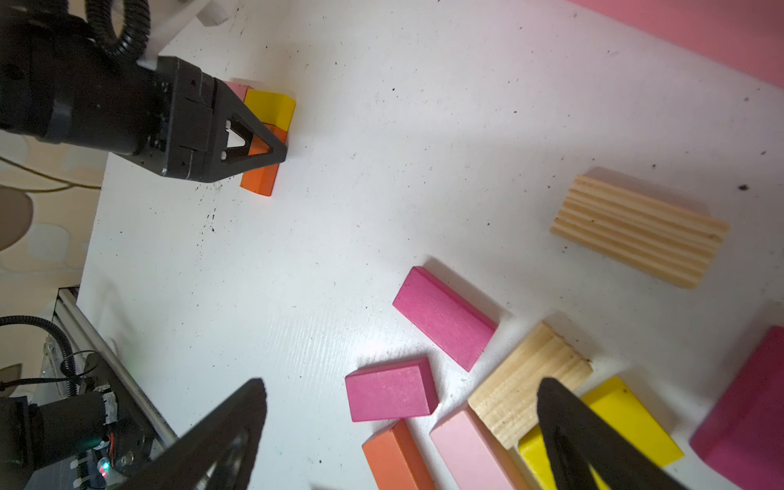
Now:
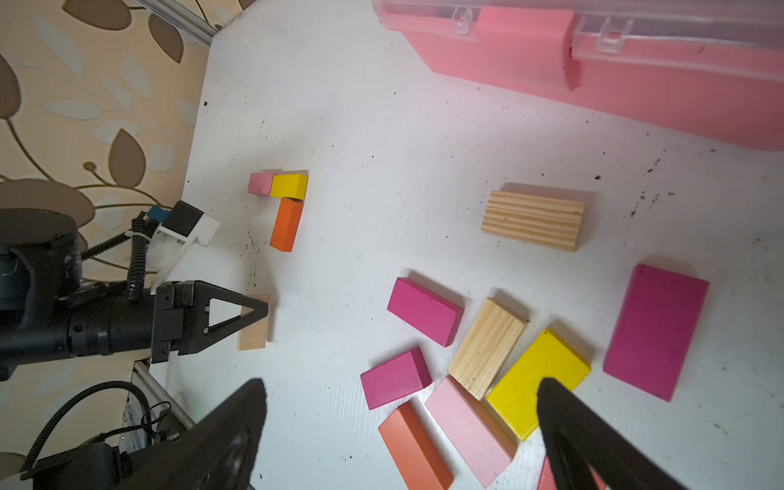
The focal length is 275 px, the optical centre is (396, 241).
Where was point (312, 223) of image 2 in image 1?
[297, 166]
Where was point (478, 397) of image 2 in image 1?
[506, 445]
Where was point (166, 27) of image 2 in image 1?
out of view
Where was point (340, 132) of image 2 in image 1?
[351, 43]
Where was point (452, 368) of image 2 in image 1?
[474, 400]
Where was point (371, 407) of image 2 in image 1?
[356, 419]
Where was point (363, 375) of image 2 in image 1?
[349, 377]
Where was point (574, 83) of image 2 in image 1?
out of view
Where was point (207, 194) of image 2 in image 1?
hidden
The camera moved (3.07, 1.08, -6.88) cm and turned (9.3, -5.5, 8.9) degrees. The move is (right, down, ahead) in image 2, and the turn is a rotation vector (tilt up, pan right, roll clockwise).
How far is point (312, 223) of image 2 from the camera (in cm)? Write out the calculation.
Match in image 1: (297, 166)
Lens distortion: small
With the camera's turn undone = (297, 166) rotated by (-9.3, 5.5, -8.9) degrees = (322, 227)
Disparity in x = 322 - 312 = 10 px
Pixels from centre = 322 - 396 = -74 px
Depth = (focal length * move right - pixels from centre * move ahead) / disparity = (275 * 3.07 - (-74) * (-6.88)) / 10 = (844.25 - 509.12) / 10 = 335.13 / 10 = 33.5 cm
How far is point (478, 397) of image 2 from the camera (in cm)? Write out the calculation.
Match in image 1: (506, 445)
Lens distortion: small, but non-square pixels can throw off triangulation
Depth by eye ≈ 18.8 cm
